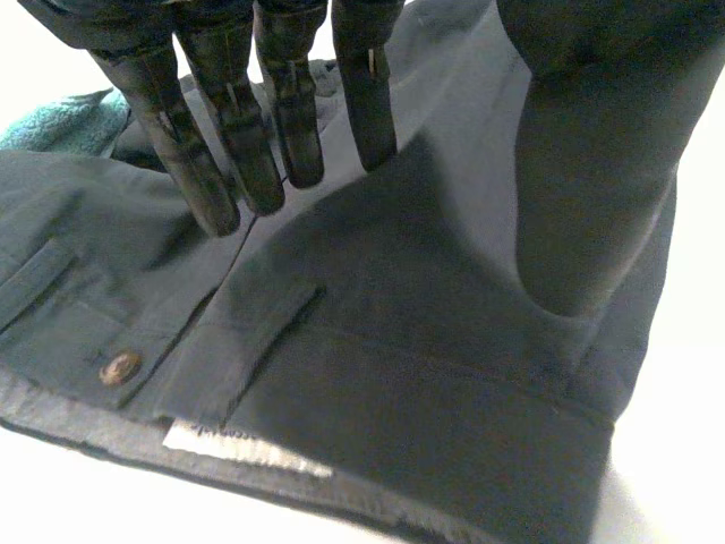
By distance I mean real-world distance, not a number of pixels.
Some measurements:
As the crow flies, point (85, 523) to point (22, 523) is 2.6 cm.
Point (124, 527) is at a depth of 15.1 cm.
Point (85, 523) appears at a camera distance of 15.4 cm.
The distance between the camera and point (22, 523) comes out to 15.9 cm.
